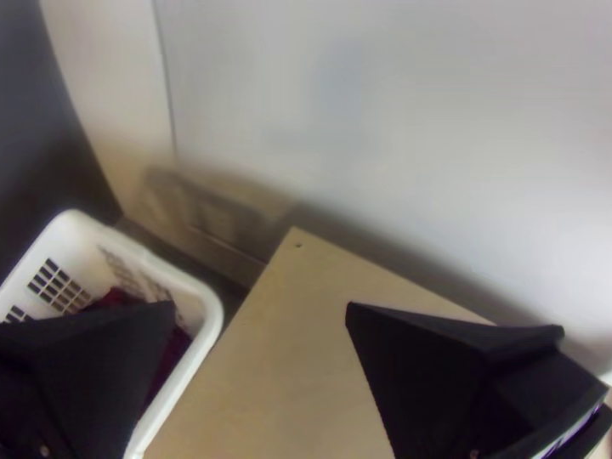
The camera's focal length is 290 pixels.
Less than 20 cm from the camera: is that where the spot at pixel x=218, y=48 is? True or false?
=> false
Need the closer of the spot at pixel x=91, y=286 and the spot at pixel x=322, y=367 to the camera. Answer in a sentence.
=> From the camera's viewpoint, the closer of the spot at pixel x=91, y=286 and the spot at pixel x=322, y=367 is the spot at pixel x=322, y=367.
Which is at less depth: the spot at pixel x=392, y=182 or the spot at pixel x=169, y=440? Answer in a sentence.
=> Comparing how far the spot at pixel x=392, y=182 and the spot at pixel x=169, y=440 are from the camera, the nearer is the spot at pixel x=169, y=440.
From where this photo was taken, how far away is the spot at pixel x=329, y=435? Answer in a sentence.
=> The spot at pixel x=329, y=435 has a depth from the camera of 29.2 cm.
